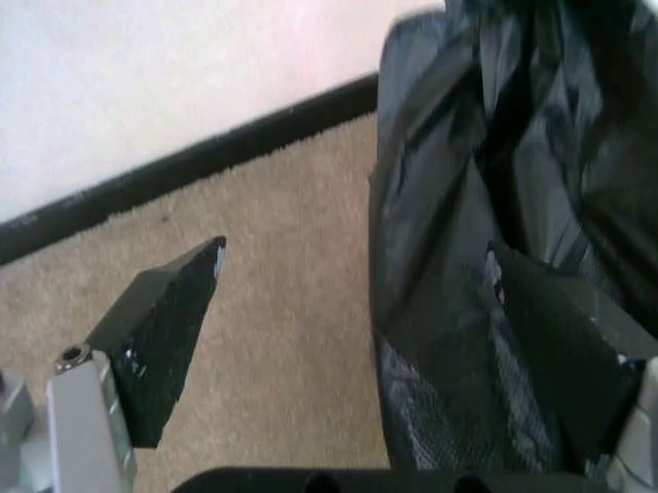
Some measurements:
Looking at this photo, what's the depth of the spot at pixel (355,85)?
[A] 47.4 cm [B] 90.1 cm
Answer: A
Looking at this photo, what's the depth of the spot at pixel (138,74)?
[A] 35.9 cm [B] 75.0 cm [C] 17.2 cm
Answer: A
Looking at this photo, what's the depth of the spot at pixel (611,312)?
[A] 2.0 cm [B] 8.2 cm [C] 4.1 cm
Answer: B
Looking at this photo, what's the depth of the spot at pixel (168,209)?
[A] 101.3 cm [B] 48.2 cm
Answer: B
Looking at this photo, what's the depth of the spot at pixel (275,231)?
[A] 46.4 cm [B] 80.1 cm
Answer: A
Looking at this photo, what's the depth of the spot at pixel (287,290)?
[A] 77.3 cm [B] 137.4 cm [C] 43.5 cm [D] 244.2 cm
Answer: C
